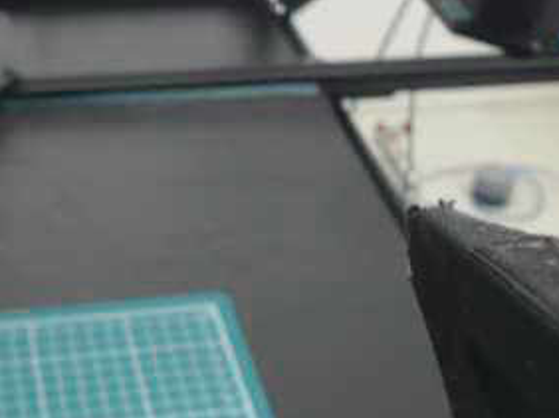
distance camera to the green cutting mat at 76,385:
628 mm
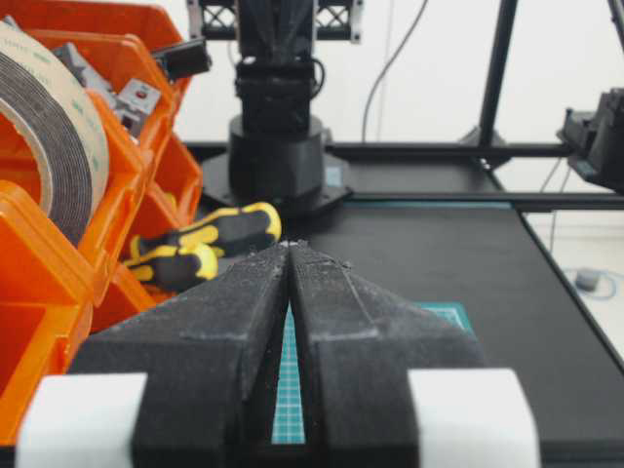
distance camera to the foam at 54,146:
241 mm
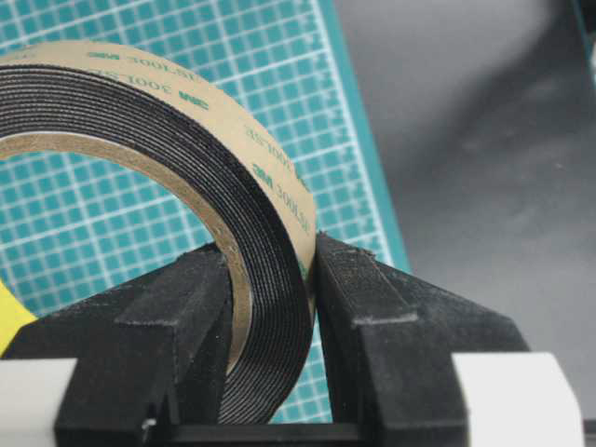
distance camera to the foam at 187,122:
119 mm
